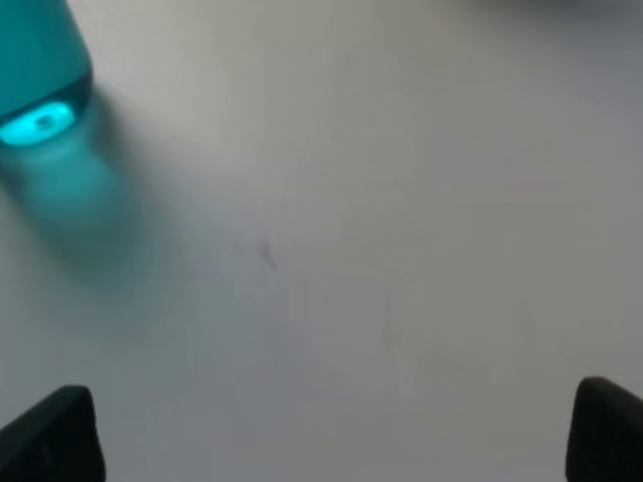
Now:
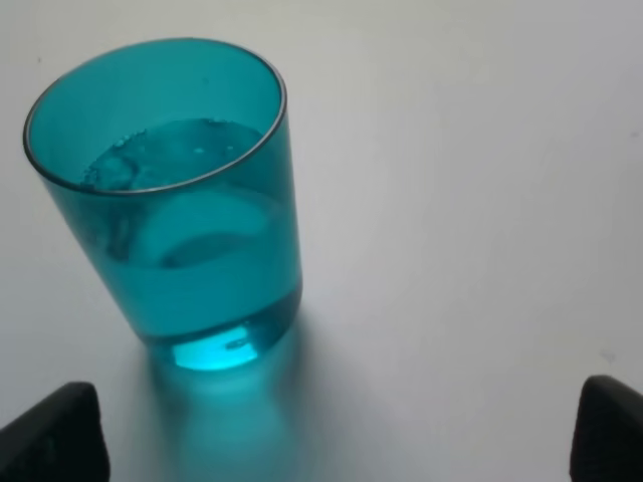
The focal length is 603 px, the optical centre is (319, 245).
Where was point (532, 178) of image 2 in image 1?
out of view
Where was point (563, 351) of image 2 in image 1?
[324, 66]
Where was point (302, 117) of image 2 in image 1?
out of view
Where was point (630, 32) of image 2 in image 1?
out of view
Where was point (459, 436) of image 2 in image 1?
[257, 139]
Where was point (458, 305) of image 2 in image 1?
[241, 53]
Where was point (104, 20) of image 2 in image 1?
out of view
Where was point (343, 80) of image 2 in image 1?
out of view
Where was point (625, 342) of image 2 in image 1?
[368, 49]
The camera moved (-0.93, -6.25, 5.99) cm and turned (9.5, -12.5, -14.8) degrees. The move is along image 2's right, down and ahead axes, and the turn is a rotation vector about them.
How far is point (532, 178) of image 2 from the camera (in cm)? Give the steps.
In image 1: out of view, so can't triangulate
Depth ≈ 27.4 cm
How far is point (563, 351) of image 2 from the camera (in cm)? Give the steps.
In image 1: (324, 66)
Lens distortion: small
Corrected for the turn = (324, 66) rotated by (-9.5, 12.5, 14.8) degrees = (488, 190)
Disparity in y = 190 − 351 = -161 px
Pixels from centre = 190 − 245 = -55 px
Depth = (focal length × move down − pixels from centre × move ahead) ÷ disparity = (603 × (-6.25) − (-55) × 5.99) ÷ (-161) = (-3768.75 − (-329.45)) ÷ (-161) = -3439.3 ÷ (-161) = 21.4 cm
